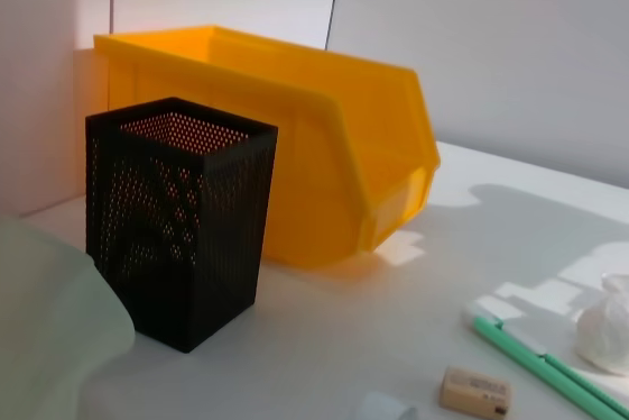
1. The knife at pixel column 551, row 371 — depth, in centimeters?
36.8 centimeters
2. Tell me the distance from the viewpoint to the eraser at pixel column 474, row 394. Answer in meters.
0.337 meters
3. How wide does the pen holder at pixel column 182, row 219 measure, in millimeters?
99 millimeters
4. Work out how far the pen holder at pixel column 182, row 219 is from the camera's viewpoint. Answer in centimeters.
32.9 centimeters
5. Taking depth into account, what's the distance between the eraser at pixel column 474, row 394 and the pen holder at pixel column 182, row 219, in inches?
6.6 inches
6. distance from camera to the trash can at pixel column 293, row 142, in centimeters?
41.7 centimeters
